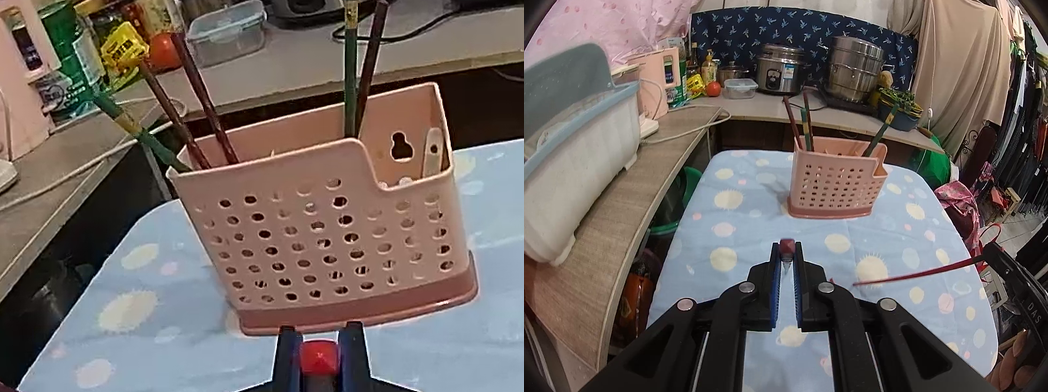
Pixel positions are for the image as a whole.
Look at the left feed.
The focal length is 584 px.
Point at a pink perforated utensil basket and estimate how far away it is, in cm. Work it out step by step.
Pixel: (335, 232)
Endpoints: (207, 249), (456, 189)
Size in pixels = sqrt((456 - 207)**2 + (249 - 189)**2) = 256 px
True size ~ 17.8 cm
Depth = focal length * true size / size in pixels = 584 * 17.8 / 256 = 40.6 cm
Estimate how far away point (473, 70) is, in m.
0.83
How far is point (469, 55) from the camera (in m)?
0.74
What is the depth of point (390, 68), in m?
0.78
